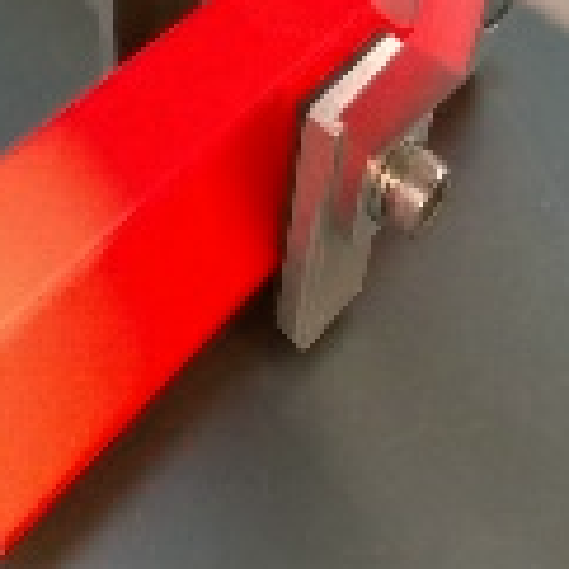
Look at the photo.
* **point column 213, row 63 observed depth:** 0.134 meters
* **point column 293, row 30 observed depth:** 0.142 meters
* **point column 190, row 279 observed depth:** 0.128 meters
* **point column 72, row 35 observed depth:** 0.182 meters
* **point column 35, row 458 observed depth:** 0.111 meters
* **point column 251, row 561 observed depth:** 0.121 meters
